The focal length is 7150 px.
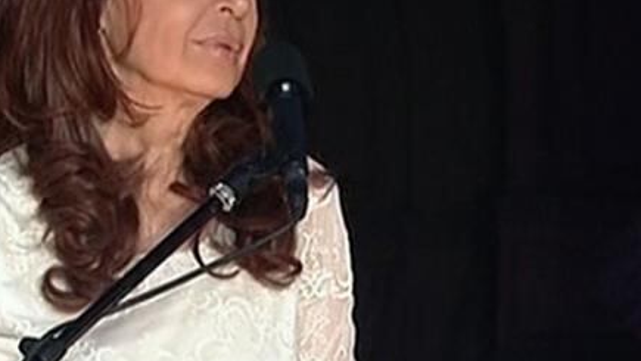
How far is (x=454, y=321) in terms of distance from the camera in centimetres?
1465

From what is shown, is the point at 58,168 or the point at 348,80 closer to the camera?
the point at 58,168

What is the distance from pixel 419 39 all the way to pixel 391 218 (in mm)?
371

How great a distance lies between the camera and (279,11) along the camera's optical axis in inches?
573

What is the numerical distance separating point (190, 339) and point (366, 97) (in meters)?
9.12

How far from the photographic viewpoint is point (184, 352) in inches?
218

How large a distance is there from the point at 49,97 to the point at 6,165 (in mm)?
75

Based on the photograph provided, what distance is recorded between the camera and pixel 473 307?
14634 mm

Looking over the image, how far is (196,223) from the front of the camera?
4.88 meters

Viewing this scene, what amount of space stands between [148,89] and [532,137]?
8.72 m

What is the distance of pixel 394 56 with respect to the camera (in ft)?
48.1

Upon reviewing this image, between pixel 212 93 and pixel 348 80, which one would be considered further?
pixel 348 80

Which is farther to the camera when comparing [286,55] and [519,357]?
[519,357]

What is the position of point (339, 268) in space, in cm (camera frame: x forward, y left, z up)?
(580, -2, -7)

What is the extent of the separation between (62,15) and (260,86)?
0.51 metres

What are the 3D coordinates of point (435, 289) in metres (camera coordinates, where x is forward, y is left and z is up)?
(14.62, -0.24, -0.22)

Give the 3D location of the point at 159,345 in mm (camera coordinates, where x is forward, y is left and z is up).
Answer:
(5527, 124, -128)

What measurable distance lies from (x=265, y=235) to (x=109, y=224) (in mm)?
178

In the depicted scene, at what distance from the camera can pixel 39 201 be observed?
5.61m

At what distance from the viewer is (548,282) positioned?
14.3m

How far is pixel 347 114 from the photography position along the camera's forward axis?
48.2 feet
